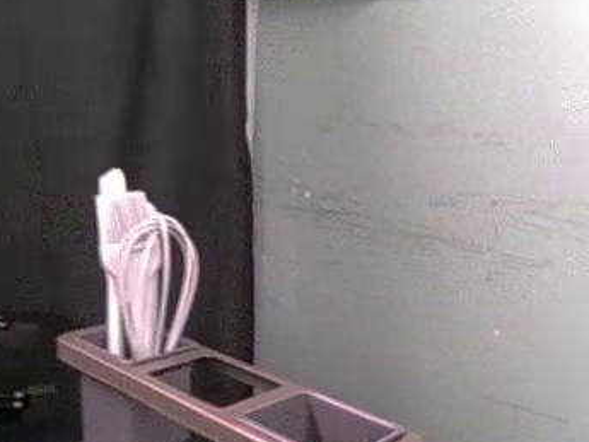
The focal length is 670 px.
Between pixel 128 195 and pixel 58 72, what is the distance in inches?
22.15

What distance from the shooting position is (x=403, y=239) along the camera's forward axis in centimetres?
89.5

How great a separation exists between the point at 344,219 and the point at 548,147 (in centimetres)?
30.6

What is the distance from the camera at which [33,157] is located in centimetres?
90.8

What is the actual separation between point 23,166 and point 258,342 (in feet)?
1.462

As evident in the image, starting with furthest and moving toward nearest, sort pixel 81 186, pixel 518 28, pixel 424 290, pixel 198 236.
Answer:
pixel 198 236 > pixel 81 186 > pixel 424 290 > pixel 518 28

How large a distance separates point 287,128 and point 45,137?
0.336 m

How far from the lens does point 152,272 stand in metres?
0.404

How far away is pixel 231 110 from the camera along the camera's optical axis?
1.008 m

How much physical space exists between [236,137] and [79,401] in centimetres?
48.0

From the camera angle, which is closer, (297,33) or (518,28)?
(518,28)

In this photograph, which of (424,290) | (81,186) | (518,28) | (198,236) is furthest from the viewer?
(198,236)

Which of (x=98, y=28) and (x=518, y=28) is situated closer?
(x=518, y=28)

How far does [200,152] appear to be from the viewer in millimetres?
1006

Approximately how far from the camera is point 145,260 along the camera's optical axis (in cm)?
40.0

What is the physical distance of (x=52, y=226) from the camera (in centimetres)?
94.2

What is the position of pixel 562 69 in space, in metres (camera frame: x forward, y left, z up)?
(0.736, -0.291, 0.165)

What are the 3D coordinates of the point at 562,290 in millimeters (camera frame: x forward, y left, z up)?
(758, -308, -80)

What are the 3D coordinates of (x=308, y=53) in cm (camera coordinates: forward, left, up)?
(96.5, -2.0, 23.3)

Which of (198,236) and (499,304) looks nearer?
(499,304)

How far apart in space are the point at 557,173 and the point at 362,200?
10.66 inches

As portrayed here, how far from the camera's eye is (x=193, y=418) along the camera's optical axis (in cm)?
32.0

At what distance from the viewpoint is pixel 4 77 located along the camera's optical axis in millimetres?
868
